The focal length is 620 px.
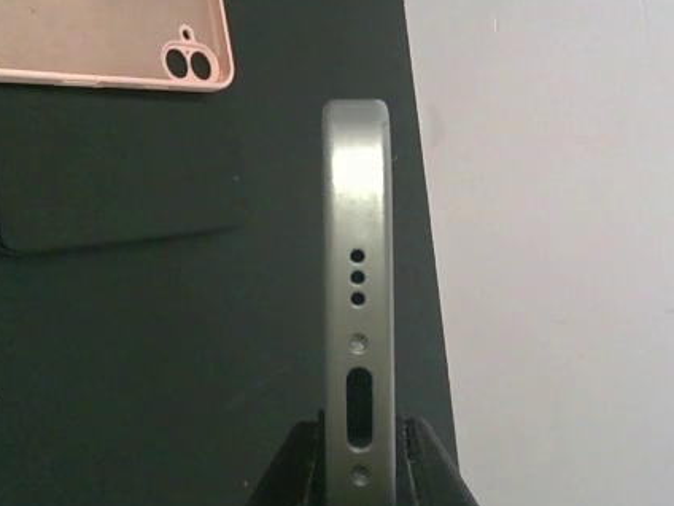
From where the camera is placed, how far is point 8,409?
0.257 metres

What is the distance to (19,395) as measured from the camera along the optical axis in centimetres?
26.1

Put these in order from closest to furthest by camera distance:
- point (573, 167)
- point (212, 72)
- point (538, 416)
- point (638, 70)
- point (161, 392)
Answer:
point (161, 392), point (212, 72), point (638, 70), point (573, 167), point (538, 416)

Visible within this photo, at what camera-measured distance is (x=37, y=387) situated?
267 mm

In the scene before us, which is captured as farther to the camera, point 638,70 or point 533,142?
point 533,142

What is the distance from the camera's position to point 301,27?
16.94 inches

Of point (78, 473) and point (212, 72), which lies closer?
point (78, 473)

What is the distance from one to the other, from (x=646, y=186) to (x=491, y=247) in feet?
0.419

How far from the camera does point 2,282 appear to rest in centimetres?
25.9

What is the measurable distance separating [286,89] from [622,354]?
313 mm

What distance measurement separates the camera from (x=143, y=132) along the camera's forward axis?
12.31 inches

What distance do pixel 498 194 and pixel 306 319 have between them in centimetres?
20.6

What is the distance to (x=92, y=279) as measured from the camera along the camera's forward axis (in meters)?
0.291

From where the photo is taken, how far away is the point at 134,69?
312mm

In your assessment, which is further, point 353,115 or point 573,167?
point 573,167

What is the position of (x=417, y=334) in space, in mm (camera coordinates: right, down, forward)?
(67, 68, 518)

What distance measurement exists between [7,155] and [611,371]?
16.83 inches

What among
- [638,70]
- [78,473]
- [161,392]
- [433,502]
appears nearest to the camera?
[433,502]

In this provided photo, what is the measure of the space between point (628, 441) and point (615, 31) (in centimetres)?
30.5

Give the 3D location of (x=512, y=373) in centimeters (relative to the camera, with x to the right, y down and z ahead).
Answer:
(14.7, 10.0, 52.0)

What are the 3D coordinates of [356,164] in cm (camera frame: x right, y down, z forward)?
(0.3, -1.1, 8.1)

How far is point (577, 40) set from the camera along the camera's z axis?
0.461 m

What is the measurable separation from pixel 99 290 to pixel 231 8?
0.193 m
